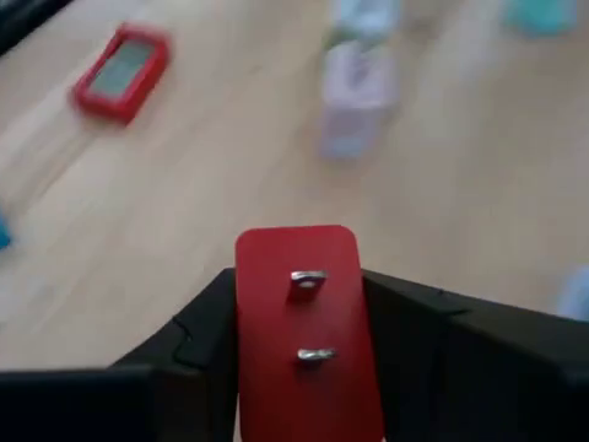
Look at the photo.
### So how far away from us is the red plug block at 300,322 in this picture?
0.084 metres or so.

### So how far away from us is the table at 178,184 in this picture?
0.208 metres or so.

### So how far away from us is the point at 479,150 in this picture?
0.245 metres or so.

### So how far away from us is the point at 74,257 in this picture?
0.183 metres or so.

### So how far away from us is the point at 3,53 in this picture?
0.240 metres or so.

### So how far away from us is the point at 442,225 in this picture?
0.217 metres or so.

